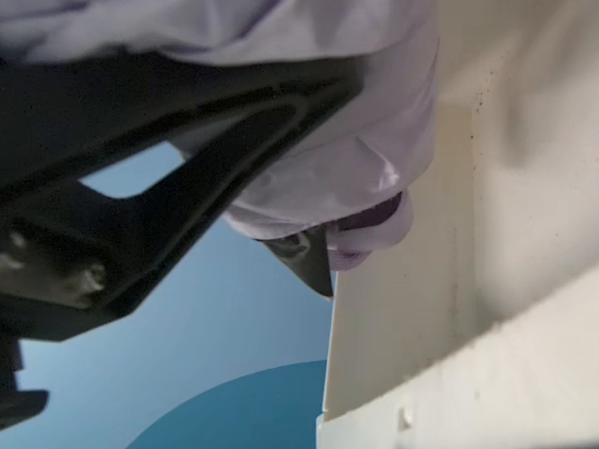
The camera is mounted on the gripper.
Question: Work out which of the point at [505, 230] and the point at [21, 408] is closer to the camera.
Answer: the point at [21, 408]

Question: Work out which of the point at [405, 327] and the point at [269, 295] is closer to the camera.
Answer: the point at [405, 327]

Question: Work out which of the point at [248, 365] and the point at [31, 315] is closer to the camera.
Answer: the point at [31, 315]

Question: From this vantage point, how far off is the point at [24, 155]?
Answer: 85 millimeters

